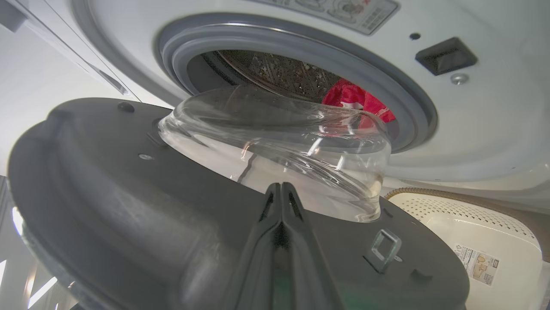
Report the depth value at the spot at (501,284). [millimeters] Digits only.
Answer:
388
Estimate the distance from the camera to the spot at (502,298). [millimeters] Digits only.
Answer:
380
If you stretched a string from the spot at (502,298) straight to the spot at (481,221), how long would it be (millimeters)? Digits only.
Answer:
150
